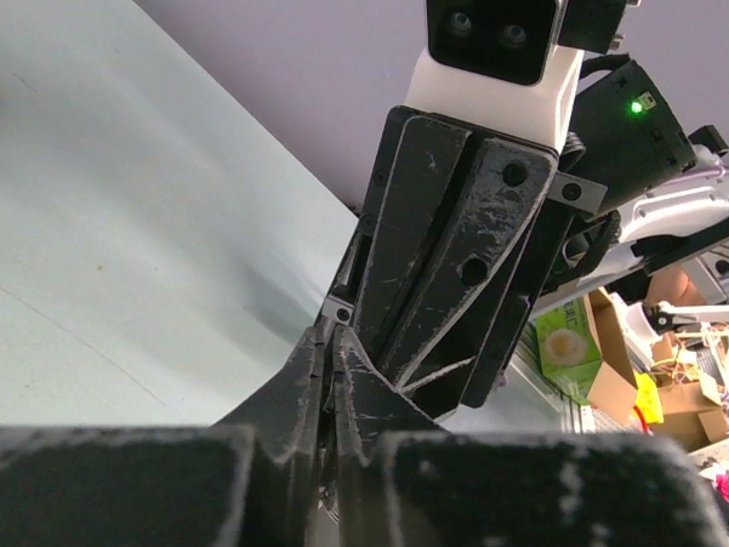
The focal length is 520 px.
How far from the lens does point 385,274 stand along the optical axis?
167 mm

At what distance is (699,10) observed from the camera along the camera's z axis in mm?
606

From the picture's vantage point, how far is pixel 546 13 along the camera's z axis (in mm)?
155

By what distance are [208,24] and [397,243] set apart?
686mm

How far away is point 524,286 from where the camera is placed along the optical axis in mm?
197

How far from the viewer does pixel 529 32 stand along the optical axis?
0.530 ft

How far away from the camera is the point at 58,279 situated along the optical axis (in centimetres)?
42.0

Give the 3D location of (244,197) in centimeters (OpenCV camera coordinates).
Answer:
(-14.8, -9.4, 63.4)

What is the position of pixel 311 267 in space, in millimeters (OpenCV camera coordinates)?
(-69, -8, 661)

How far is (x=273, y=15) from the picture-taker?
69.5 centimetres

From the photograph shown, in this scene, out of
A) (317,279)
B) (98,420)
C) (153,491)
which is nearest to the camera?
(153,491)

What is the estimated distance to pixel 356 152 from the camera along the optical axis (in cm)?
79.3

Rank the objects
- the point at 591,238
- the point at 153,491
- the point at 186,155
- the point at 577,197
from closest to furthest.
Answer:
the point at 153,491 < the point at 577,197 < the point at 591,238 < the point at 186,155

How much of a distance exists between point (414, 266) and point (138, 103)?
0.531 meters

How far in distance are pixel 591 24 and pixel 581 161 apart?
0.083m

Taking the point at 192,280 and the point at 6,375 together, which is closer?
the point at 6,375

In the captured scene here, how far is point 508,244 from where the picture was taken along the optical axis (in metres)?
0.164

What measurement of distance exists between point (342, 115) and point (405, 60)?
0.121 m

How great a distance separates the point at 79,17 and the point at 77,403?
45.0cm

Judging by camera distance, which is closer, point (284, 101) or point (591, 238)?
point (591, 238)

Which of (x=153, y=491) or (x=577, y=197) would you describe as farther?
(x=577, y=197)

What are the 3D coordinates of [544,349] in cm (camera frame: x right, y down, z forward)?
(32.8, 14.0, 97.6)

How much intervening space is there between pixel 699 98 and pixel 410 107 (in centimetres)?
64.6
